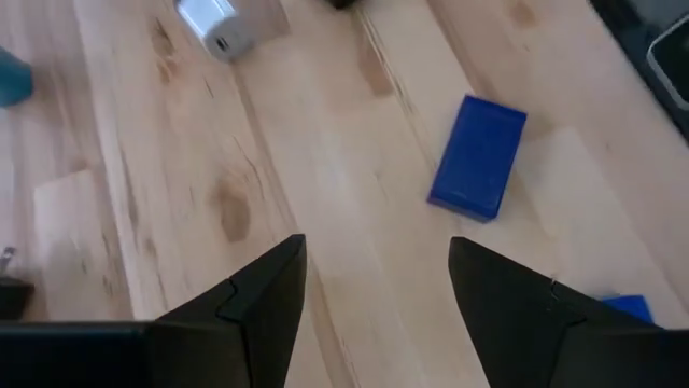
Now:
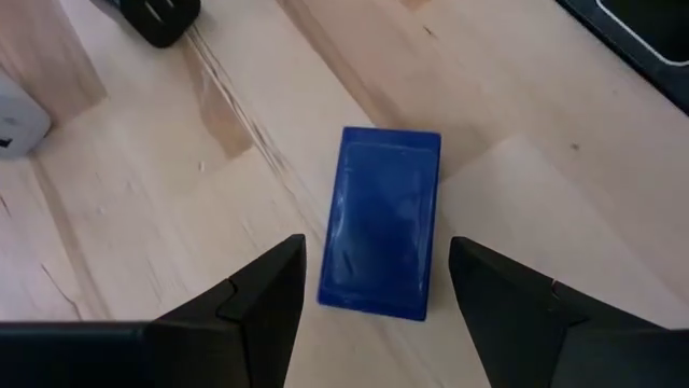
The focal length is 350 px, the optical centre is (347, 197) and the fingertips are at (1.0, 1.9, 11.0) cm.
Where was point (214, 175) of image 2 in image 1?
[362, 105]
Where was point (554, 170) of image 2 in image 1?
[592, 157]
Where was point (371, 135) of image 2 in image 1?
[483, 101]
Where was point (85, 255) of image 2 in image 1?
[264, 135]
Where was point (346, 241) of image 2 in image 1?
[451, 170]
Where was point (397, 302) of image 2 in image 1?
[483, 205]
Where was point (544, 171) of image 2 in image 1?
[585, 156]
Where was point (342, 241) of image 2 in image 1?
[449, 170]
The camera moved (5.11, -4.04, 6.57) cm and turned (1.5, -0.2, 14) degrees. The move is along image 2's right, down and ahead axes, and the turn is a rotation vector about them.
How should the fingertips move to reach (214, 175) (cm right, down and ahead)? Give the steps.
Match in image 1: (362, 105)
Lens distortion: small
Corrected for the turn = (362, 105) rotated by (-1.5, 0.2, -14) degrees = (342, 114)
Disparity in x = 342 − 214 = 128 px
Pixels from centre = 342 − 347 = -5 px
Depth = (focal length × move right − pixels from centre × move ahead) ÷ disparity = (350 × 5.11 − (-5) × 6.57) ÷ 128 = (1788.5 − (-32.85)) ÷ 128 = 1821.35 ÷ 128 = 14.2 cm
Right of the camera = (x − centre x) × depth ÷ focal length = (214 − 347) × 14.2 ÷ 350 = -5.4 cm
Down from the camera = (y − centre y) × depth ÷ focal length = (175 − 197) × 14.2 ÷ 350 = -0.9 cm
Offset = (right, down, depth) − fingertips = (-5.4, -0.9, 14.2) − (1.0, 1.9, 11.0) = (-6.4, -2.8, 3.2) cm
Between the fingers? no
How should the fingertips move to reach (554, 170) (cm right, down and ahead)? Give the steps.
Match in image 1: (592, 157)
Lens distortion: small
Corrected for the turn = (592, 157) rotated by (-1.5, 0.2, -14) degrees = (577, 108)
Disparity in y = 108 − 170 = -62 px
Pixels from centre = 108 − 197 = -89 px
Depth = (focal length × move down − pixels from centre × move ahead) ÷ disparity = (350 × (-4.04) − (-89) × 6.57) ÷ (-62) = (-1414 − (-584.73)) ÷ (-62) = -829.27 ÷ (-62) = 13.4 cm
Right of the camera = (x − centre x) × depth ÷ focal length = (554 − 347) × 13.4 ÷ 350 = 7.9 cm
Down from the camera = (y − centre y) × depth ÷ focal length = (170 − 197) × 13.4 ÷ 350 = -1.0 cm
Offset = (right, down, depth) − fingertips = (7.9, -1.0, 13.4) − (1.0, 1.9, 11.0) = (6.9, -2.9, 2.4) cm
Between the fingers? no
